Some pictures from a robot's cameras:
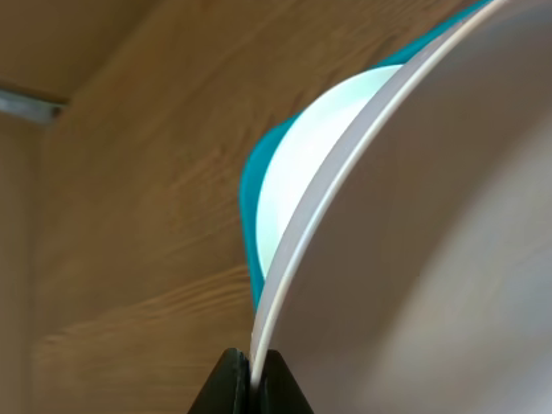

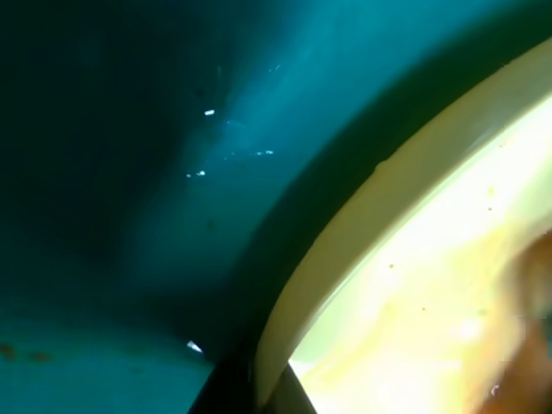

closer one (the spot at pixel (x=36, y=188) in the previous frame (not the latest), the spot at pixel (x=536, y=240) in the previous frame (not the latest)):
spot at pixel (x=536, y=240) in the previous frame (not the latest)
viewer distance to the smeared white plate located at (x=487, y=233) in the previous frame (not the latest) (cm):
13.1
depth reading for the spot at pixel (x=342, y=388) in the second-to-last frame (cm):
12.2
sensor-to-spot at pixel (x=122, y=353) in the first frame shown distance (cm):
46.9
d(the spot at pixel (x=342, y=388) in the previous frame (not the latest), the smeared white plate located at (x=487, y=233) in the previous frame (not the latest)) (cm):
6.3
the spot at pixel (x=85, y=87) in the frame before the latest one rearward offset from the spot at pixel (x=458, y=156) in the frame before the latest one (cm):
55.7
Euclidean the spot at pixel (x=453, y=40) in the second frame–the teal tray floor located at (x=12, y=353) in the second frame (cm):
9.6
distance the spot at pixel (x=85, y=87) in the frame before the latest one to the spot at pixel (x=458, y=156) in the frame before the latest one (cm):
68.3
